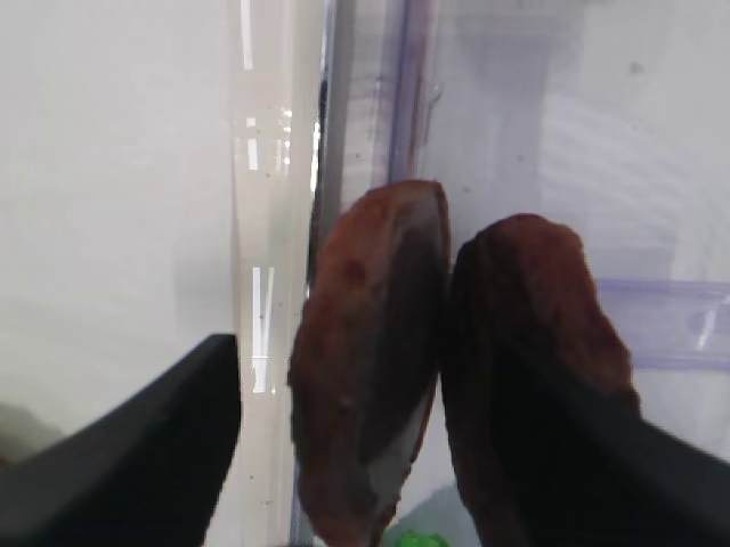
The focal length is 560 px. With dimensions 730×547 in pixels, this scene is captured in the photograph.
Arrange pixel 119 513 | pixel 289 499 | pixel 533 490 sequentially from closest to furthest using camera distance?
pixel 119 513, pixel 533 490, pixel 289 499

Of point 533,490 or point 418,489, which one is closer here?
point 533,490

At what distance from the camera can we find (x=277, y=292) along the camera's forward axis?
19.1 cm

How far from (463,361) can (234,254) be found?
89 mm

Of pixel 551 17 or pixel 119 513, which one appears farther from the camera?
pixel 551 17

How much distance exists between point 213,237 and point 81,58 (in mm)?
65

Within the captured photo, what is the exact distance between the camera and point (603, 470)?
7.2 centimetres

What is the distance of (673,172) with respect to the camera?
0.635 ft

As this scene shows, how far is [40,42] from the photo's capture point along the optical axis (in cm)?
16.4

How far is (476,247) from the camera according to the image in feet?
0.454

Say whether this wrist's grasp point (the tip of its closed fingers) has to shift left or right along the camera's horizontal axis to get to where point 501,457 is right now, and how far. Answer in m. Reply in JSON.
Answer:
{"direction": "right", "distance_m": 0.028}

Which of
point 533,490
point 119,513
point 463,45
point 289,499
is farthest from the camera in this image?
point 289,499

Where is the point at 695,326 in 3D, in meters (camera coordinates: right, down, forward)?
(0.122, 0.026, 0.210)

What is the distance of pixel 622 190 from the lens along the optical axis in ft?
0.635

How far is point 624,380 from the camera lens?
106 millimetres

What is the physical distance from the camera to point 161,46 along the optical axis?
16.7 cm

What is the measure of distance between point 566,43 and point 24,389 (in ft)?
0.699

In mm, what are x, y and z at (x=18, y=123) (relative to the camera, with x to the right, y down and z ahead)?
(-105, -40, 169)

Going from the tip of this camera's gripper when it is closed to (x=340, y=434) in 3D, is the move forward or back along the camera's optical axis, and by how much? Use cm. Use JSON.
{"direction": "back", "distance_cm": 1.9}

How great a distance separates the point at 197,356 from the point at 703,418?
0.206 metres

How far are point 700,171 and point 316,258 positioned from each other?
0.447 feet

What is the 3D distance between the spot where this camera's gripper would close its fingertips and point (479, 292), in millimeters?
33

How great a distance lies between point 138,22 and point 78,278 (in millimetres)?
83

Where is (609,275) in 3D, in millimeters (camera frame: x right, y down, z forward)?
(87, 7, 201)

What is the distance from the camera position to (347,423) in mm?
103

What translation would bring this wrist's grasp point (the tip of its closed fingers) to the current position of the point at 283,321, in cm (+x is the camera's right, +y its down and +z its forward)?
(-2.9, -0.2, 7.1)
